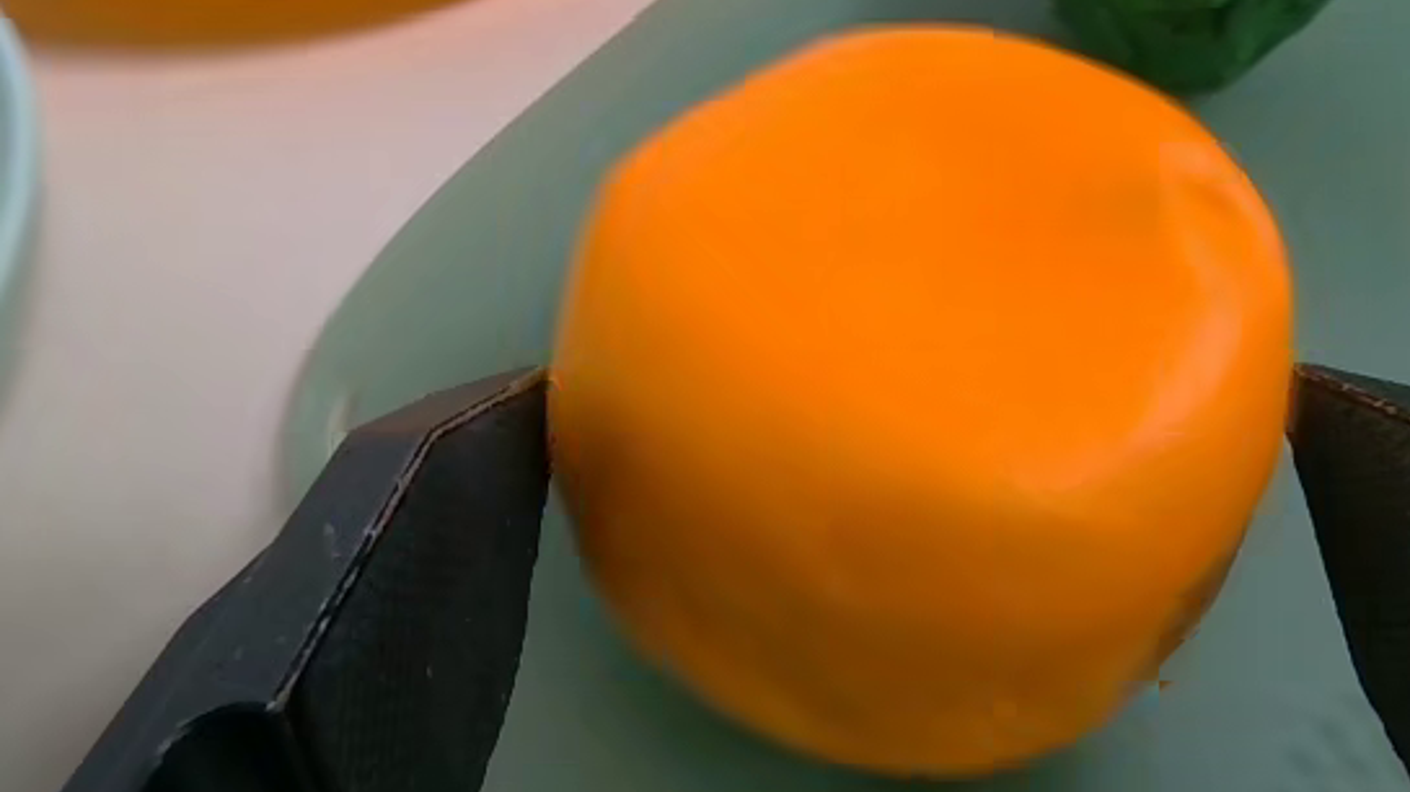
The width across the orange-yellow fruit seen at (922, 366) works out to 5.9 centimetres.
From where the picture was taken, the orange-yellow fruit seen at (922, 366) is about 7.4 centimetres away.
